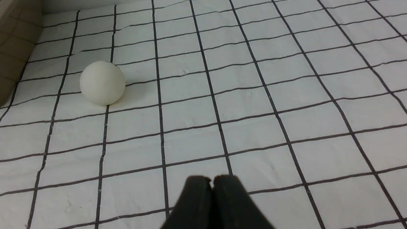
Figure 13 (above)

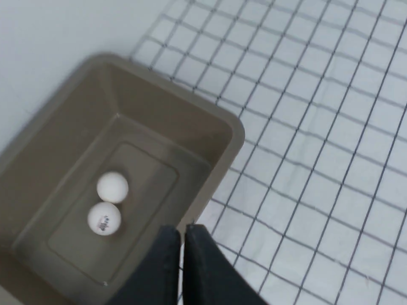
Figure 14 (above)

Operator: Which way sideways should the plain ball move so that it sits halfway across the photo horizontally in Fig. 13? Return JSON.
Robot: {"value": "right"}
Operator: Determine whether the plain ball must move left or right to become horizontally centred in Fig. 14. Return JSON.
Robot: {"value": "right"}
